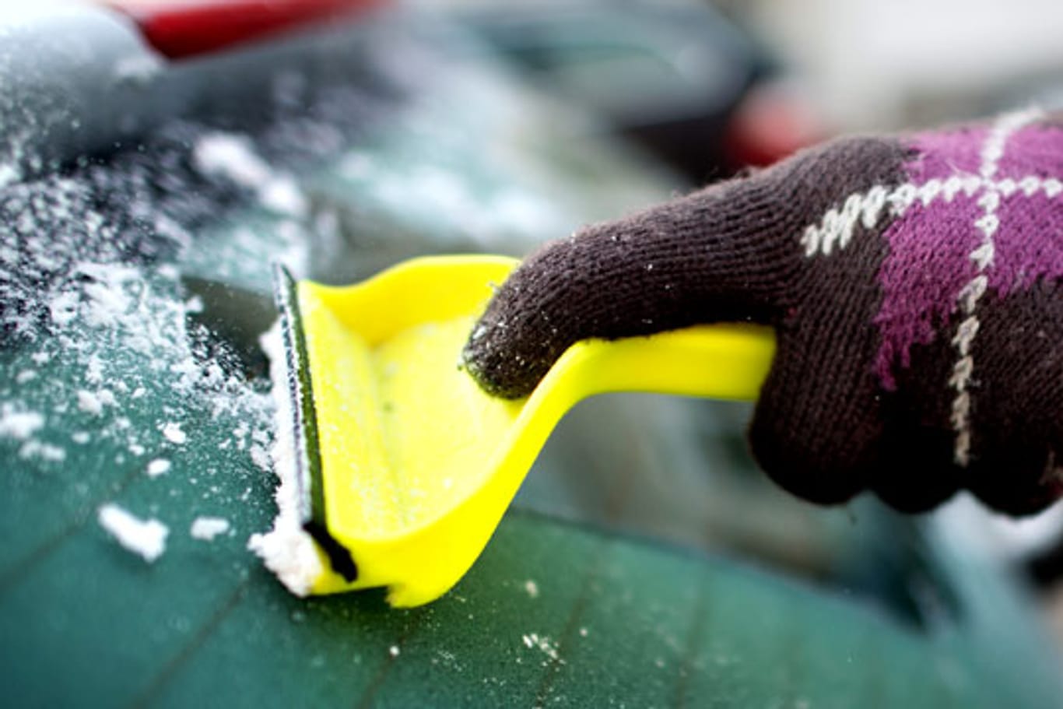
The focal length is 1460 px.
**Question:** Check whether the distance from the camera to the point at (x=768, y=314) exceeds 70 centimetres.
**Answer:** no

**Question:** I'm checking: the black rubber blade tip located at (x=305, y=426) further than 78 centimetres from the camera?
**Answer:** no

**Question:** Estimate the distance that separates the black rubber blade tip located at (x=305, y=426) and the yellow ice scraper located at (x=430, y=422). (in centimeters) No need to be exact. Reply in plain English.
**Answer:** The distance is about 5 centimetres.

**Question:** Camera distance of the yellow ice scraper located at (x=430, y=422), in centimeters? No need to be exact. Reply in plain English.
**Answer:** That's 44 centimetres.

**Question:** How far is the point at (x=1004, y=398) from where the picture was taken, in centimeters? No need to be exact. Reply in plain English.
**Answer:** It's about 43 centimetres away.

